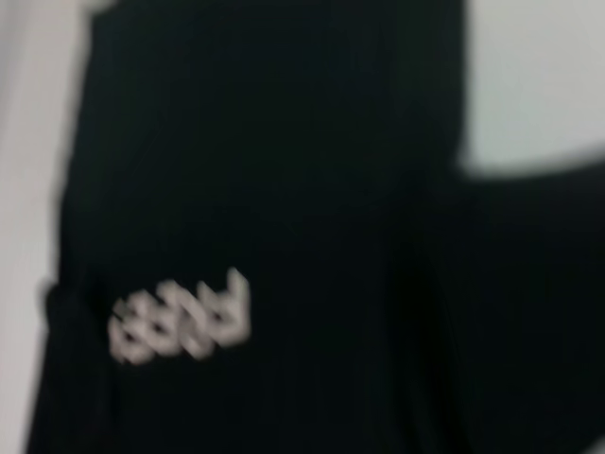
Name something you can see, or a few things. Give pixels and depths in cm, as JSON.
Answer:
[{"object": "shirt", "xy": [283, 190], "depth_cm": 39.2}]

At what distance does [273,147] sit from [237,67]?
0.322 feet

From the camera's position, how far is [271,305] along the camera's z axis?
0.371m

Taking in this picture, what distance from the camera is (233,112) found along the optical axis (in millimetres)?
455

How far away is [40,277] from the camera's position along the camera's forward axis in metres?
0.628

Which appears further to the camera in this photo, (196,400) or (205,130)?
(205,130)

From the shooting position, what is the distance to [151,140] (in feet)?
1.748

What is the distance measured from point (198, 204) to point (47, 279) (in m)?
0.254

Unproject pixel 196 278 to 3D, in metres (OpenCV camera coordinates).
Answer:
(-0.085, 0.038, 0.433)

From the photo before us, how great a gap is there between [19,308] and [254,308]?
0.393m

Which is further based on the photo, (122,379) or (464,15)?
(122,379)

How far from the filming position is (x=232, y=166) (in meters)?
0.438

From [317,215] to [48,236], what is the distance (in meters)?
0.403

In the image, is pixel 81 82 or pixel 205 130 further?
pixel 81 82

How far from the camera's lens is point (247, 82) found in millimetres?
453

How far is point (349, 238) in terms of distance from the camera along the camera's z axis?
34.3cm

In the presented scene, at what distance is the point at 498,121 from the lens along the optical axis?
298 millimetres

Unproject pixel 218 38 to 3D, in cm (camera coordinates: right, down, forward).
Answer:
(-7.7, -16.5, 49.9)
